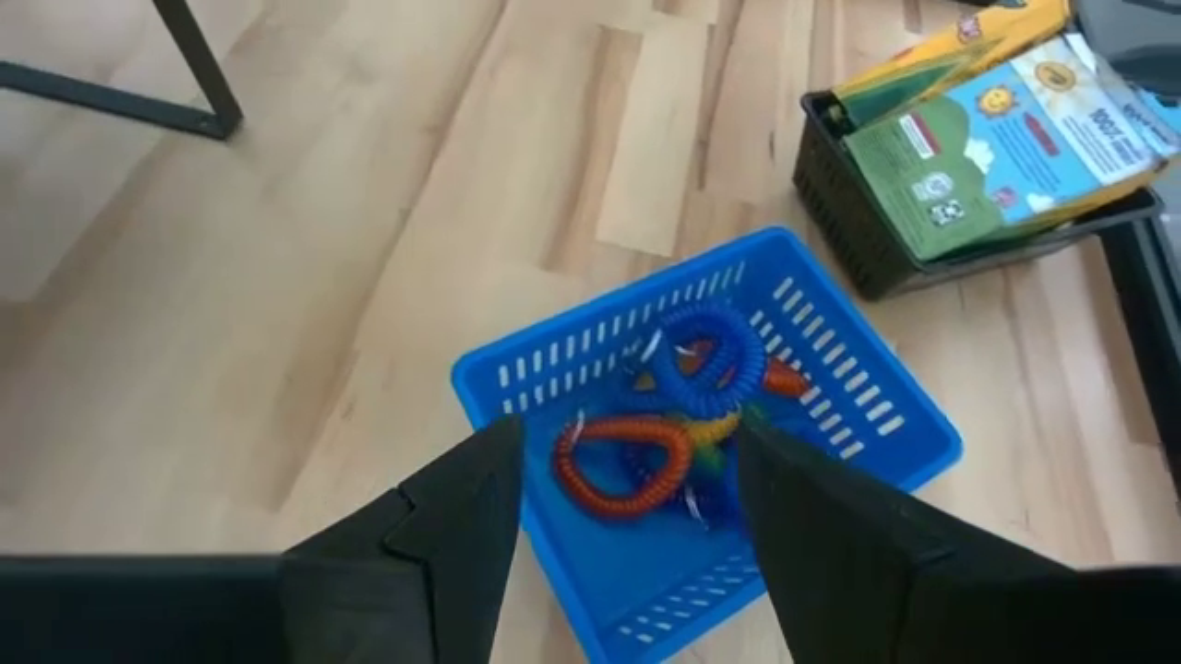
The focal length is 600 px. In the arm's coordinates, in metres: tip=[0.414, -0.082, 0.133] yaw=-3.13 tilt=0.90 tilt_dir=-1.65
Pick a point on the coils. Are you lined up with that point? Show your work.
Coils: pixel (628, 460)
Spot straight below the gripper: (570, 568)
Offset right in the picture ≈ 0.022 m
Offset up in the picture ≈ 0.042 m
Picture right, in the arm's axes = (cos(yaw), sin(yaw)) = (cos(-3.13), sin(-3.13)) = (-1.000, -0.012)
Picture up, in the arm's axes = (-sin(yaw), cos(yaw)) = (0.012, -1.000)
Move = offset right × picture right + offset up × picture up = 0.022 × (-1.000, -0.012) + 0.042 × (0.012, -1.000) = (-0.021, -0.042) m
Target = tip + move = (0.414, -0.082) + (-0.021, -0.042) = (0.393, -0.124) m
Length of the move = √((-0.021)² + (-0.042)²) = 0.047 m
Lined up (within 0.02 m)? 0.047 ≥ 0.02, so no
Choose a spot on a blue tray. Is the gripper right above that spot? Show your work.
Blue tray: pixel (868, 399)
Spot straight below the gripper: (570, 568)
Offset right in the picture ≈ 0.115 m
Offset up in the picture ≈ 0.060 m
Picture right, in the arm's axes = (cos(yaw), sin(yaw)) = (cos(-3.13), sin(-3.13)) = (-1.000, -0.012)
Picture up, in the arm's axes = (-sin(yaw), cos(yaw)) = (0.012, -1.000)
Move = offset right × picture right + offset up × picture up = 0.115 × (-1.000, -0.012) + 0.060 × (0.012, -1.000) = (-0.114, -0.061) m
Target = tip + move = (0.414, -0.082) + (-0.114, -0.061) = (0.300, -0.143) m
Length of the move = √((-0.114)² + (-0.061)²) = 0.129 m
Lined up (within 0.02 m)? 0.129 ≥ 0.02, so no
